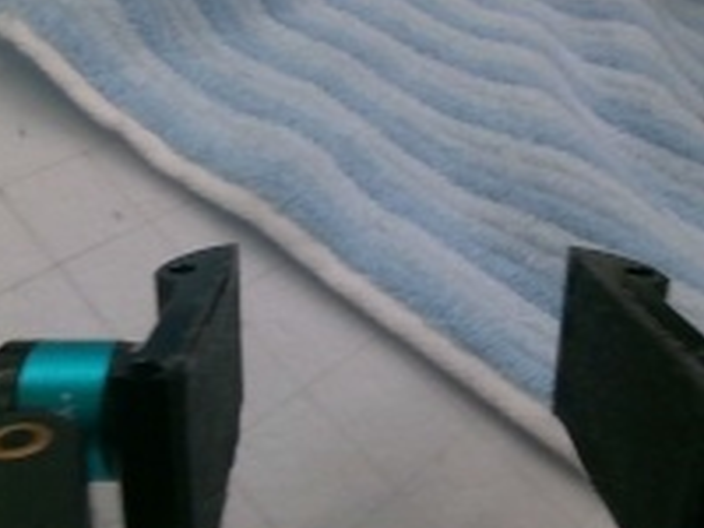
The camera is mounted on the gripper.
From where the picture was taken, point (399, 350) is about 6 inches away.
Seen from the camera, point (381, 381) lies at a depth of 6 inches.
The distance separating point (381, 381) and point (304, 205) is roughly 2 inches.
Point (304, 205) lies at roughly 6 inches from the camera.
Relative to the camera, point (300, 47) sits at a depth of 8 inches.
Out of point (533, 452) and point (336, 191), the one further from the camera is point (336, 191).
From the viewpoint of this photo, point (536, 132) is 8 inches away.
